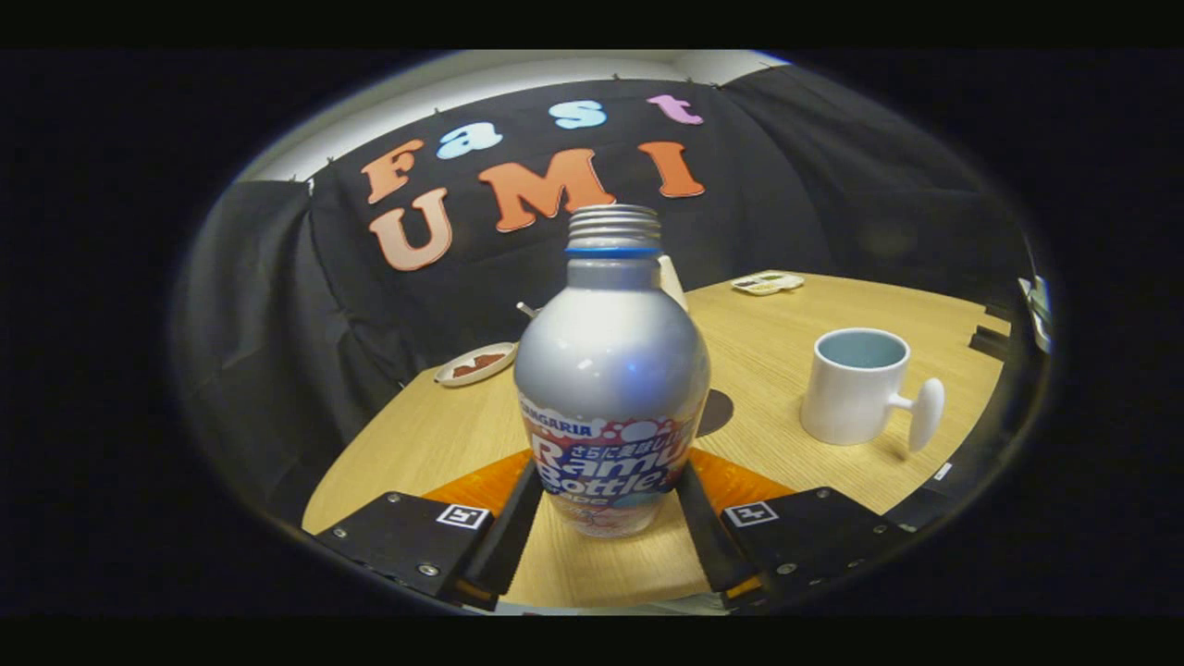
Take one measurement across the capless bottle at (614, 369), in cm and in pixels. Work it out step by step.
Real size ~ 6.3 cm
Endpoints: (517, 391), (707, 350)
Apparent size = sqrt((707 - 517)**2 + (391 - 350)**2) = 194 px
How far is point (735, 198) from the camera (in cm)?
64.9
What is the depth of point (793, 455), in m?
0.163
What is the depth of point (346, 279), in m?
0.645
